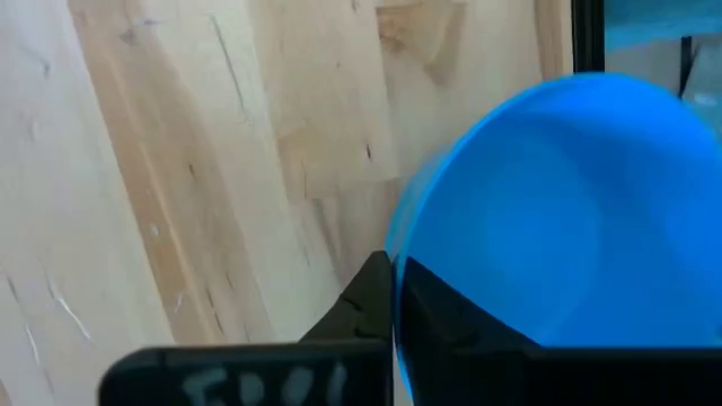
The blue bowl located at (564,214) is how far from point (422,252)?
Options: 6.2 cm | 3.1 cm | 12.4 cm | 1.6 cm
6.2 cm
Determine whether point (420,332) is positioned at a distance of less than 5 cm from the camera.
Options: No | Yes
No
What's the distance from my viewpoint to the blue bowl located at (564,214)?
Options: 14.6 cm | 108.0 cm | 55.5 cm | 28.5 cm
14.6 cm
Now determine: point (211,130) or point (476,308), which is farther from the camera?
Options: point (211,130) | point (476,308)
point (211,130)
Give me the range from the camera to point (563,336).
Options: 7.3 cm | 30.1 cm | 61.3 cm | 14.8 cm
14.8 cm
